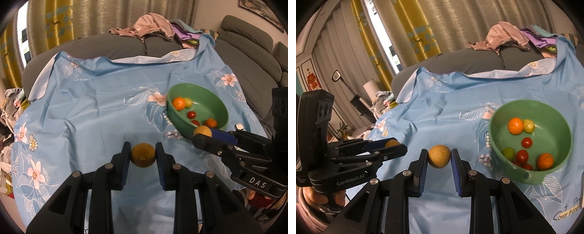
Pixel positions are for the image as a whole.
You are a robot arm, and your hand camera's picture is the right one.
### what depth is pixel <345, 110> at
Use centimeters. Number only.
161.7

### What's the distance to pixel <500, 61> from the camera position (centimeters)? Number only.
46.4

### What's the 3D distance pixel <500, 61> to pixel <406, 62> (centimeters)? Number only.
85.3

